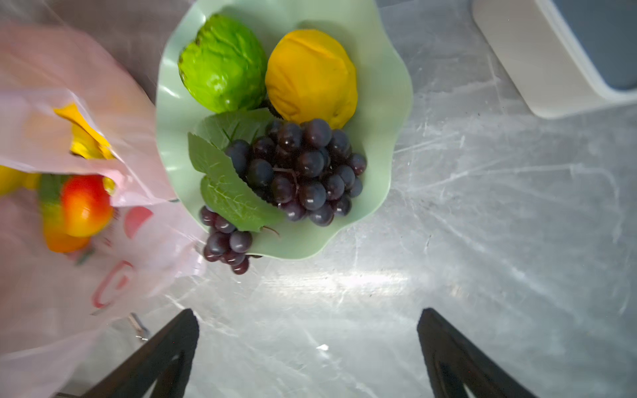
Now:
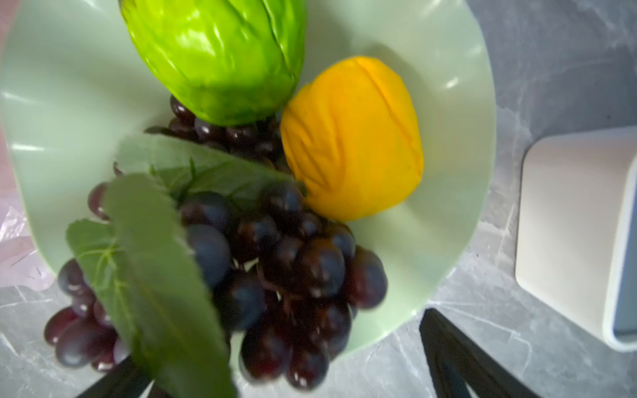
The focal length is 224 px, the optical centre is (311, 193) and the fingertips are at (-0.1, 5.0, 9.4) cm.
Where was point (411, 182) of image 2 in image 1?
[341, 76]
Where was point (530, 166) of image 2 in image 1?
[478, 17]
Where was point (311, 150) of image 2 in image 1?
[281, 96]
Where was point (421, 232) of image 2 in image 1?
[382, 109]
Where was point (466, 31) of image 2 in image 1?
out of view
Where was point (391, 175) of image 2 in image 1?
[324, 79]
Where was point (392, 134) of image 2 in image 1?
[313, 59]
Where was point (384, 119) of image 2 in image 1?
[305, 54]
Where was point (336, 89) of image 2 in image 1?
[277, 57]
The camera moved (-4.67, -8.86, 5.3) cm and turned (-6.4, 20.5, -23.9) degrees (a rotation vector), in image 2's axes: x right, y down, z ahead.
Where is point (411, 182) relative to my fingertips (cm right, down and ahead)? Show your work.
Match in image 1: (341, 76)
Lens distortion: small, but non-square pixels can throw off triangulation
Depth by eye ≈ 10.6 cm
Right of the camera = (x - centre x) · depth / focal length = (411 - 311) · 10.6 / 224 = 4.7 cm
Down from the camera = (y - centre y) · depth / focal length = (182 - 193) · 10.6 / 224 = -0.5 cm
Offset = (right, down, depth) - fingertips = (4.7, -0.5, 10.6) - (-0.1, 5.0, 9.4) = (4.8, -5.5, 1.2) cm
Between the fingers? no
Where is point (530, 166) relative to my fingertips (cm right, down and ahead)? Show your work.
Match in image 1: (478, 17)
Lens distortion: small
With the camera's turn undone = (478, 17) rotated by (6.4, -20.5, 23.9) degrees = (434, 76)
Disparity in x = 434 - 530 = -96 px
Pixels from centre = 434 - 311 = 123 px
Depth = (focal length · move right - pixels from centre · move ahead) / disparity = (224 · (-4.67) - 123 · 5.3) / (-96) = (-1046.08 - 651.9) / (-96) = -1697.98 / (-96) = 17.7 cm
Right of the camera ≈ 17.4 cm
Down from the camera ≈ -1.9 cm
Offset = (right, down, depth) - fingertips = (17.4, -1.9, 17.7) - (-0.1, 5.0, 9.4) = (17.5, -6.9, 8.3) cm
Between the fingers? no
